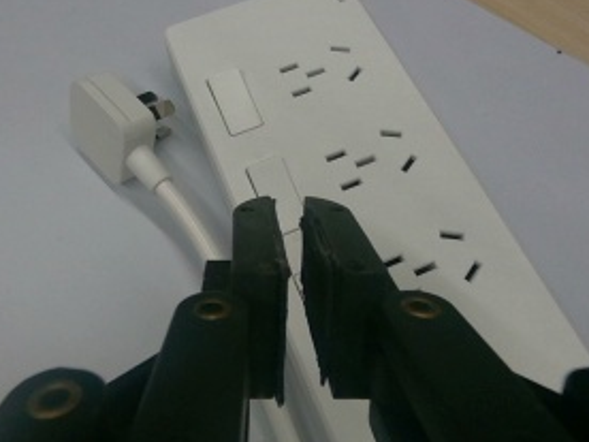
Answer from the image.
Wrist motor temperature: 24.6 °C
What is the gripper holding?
The gripper isn't holding anything.
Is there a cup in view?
No, there isn't.
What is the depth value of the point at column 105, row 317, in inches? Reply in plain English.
Around 6.8 in.
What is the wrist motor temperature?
The wrist motor temperature is 24.6 °C.
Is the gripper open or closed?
Nearly closed.
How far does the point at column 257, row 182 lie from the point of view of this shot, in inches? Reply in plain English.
About 6.6 in.
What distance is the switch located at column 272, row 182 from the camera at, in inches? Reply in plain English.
Estimated at 6.6 in.
